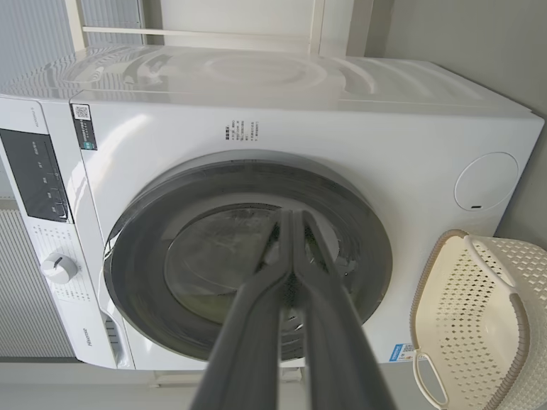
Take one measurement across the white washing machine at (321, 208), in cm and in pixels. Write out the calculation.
True span ≈ 75.1 cm
Endpoints: (20, 208), (504, 208)
Span in pixels = 504 - 20 = 484 px
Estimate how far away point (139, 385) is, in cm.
176.6
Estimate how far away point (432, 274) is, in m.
0.60
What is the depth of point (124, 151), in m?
0.46
